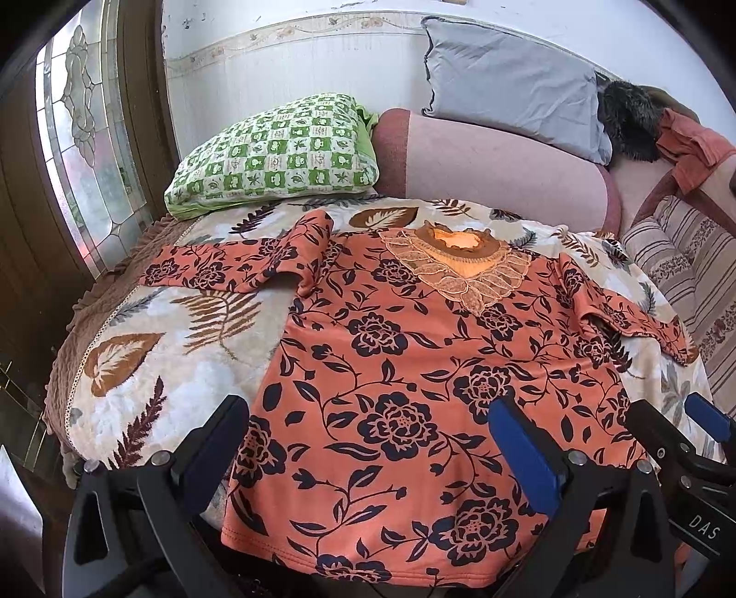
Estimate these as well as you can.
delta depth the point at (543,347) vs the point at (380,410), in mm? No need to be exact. 65 millimetres.
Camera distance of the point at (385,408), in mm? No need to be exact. 278 millimetres.
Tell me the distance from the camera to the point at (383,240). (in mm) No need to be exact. 506 millimetres.
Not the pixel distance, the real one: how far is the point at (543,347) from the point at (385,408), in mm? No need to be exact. 242 millimetres.
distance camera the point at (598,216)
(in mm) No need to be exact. 604 millimetres.
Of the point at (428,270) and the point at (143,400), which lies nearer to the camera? The point at (143,400).
